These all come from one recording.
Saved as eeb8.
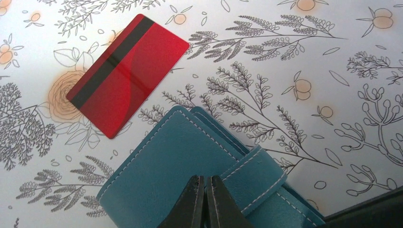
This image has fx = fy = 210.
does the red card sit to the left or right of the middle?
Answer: Left.
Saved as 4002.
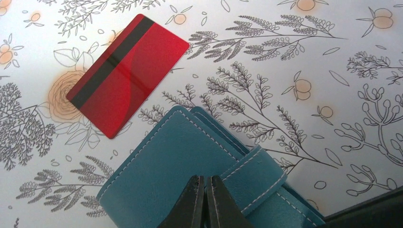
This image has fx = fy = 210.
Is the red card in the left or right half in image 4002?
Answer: Left.
